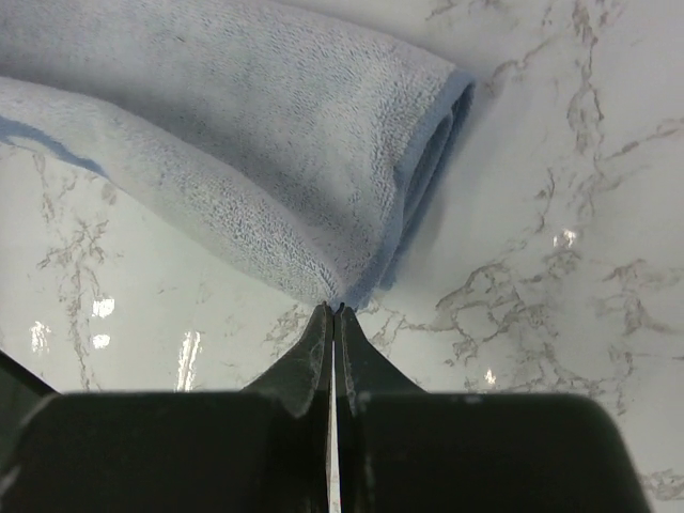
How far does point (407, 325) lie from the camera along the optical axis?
0.191m

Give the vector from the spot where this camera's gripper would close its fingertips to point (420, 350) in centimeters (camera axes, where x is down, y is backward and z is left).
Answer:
(2.1, -4.2, -3.9)

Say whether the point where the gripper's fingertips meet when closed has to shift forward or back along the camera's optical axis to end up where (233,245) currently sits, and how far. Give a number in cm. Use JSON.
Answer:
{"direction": "forward", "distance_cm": 2.3}

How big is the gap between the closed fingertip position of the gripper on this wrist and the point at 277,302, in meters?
0.075

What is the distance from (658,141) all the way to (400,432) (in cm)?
16.0

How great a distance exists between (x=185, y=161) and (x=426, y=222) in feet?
0.346

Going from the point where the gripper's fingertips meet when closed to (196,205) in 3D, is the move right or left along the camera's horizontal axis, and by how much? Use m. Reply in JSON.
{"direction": "left", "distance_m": 0.058}

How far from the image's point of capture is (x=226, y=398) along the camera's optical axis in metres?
0.035

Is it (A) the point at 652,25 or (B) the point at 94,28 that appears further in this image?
(B) the point at 94,28

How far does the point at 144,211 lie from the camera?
9.55 inches

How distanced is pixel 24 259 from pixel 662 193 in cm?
37.5

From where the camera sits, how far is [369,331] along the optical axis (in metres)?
0.199

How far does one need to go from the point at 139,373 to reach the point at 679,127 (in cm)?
30.3

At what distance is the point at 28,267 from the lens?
0.299m

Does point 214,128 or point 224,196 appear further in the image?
point 214,128

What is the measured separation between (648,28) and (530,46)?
35 mm

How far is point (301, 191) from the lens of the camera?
185 mm

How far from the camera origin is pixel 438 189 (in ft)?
0.571

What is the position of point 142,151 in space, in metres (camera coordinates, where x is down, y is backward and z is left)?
(-0.046, -0.179, 0.085)

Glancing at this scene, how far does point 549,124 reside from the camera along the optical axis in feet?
0.504

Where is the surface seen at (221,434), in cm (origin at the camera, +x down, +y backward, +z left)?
(1.4, -3.3, 0.9)

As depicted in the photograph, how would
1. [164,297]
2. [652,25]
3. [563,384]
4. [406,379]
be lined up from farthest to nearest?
[164,297] > [563,384] > [652,25] > [406,379]

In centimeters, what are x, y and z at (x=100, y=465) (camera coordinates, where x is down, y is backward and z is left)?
(1.6, -3.1, 1.8)

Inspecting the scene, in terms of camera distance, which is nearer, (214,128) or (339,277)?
(339,277)

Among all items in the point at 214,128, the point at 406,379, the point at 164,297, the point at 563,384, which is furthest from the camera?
the point at 164,297

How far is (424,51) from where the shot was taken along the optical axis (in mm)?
158

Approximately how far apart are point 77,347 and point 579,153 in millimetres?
324
